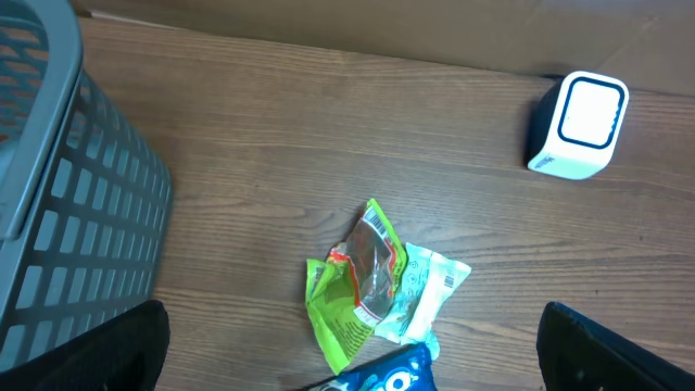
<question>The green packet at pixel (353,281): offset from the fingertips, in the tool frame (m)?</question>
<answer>right: 0.005 meters, then down: 0.196 meters, then forward: 0.253 meters</answer>
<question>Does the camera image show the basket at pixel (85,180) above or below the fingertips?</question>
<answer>above</answer>
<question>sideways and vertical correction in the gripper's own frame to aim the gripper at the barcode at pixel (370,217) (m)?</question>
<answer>right: 0.026 meters, then down: 0.140 meters</answer>
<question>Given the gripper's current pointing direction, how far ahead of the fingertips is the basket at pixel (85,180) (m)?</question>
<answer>0.175 meters</answer>
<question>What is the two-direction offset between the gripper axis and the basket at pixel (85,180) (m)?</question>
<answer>left: 0.203 meters, then down: 0.035 meters</answer>
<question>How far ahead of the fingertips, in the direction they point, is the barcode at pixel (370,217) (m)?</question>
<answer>0.305 meters</answer>
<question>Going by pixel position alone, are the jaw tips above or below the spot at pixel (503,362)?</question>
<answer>above</answer>
